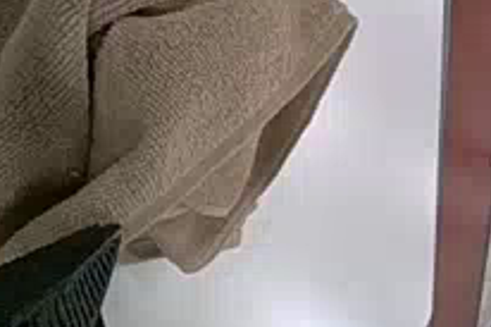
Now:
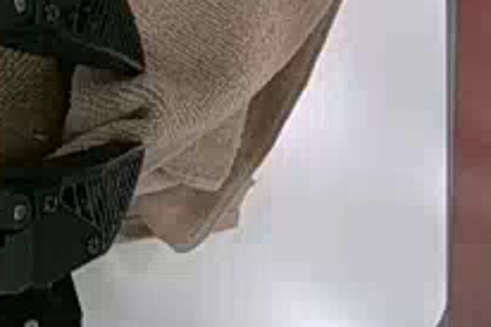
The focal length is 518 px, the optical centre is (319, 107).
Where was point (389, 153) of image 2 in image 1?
[383, 172]
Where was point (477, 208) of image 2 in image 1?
[464, 213]
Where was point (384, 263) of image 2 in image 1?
[374, 275]
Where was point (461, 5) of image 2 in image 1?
[455, 14]
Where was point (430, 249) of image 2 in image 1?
[418, 261]
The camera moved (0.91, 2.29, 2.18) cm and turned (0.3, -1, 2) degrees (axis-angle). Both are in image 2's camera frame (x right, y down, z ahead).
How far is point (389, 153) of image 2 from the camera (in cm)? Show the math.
Same point in image 1: (383, 172)
Lens distortion: small
With the camera's turn undone = (383, 172) rotated by (-0.3, 1, -2) degrees = (395, 172)
Disparity in y = 172 - 153 = 19 px
Pixels from centre = 172 - 107 = 65 px
Depth = (focal length * move down - pixels from centre * move ahead) / disparity = (518 * 2.29 - 65 * 2.18) / 19 = (1186.22 - 141.7) / 19 = 1044.52 / 19 = 55.0 cm
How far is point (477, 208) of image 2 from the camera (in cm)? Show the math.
Same point in image 1: (464, 213)
Lens distortion: small
With the camera's turn undone = (464, 213) rotated by (-0.3, 1, -2) degrees = (478, 211)
Disparity in y = 211 - 208 = 3 px, too small to triangulate
Depth by eye ≈ 341.7 cm
